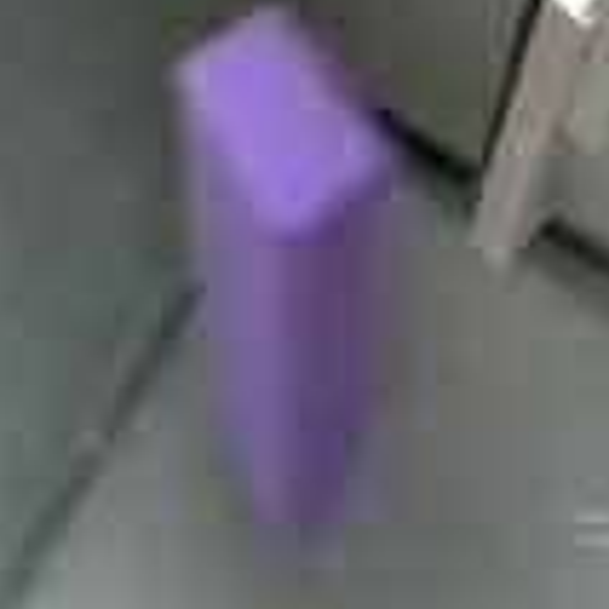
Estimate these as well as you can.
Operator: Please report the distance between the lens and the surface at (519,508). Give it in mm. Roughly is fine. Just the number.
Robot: 228
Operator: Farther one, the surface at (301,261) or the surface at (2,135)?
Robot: surface at (2,135)
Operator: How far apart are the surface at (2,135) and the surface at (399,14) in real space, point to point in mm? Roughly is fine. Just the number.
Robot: 116
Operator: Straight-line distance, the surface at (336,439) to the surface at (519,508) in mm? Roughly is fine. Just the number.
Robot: 54
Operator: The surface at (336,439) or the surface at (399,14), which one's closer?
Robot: surface at (336,439)
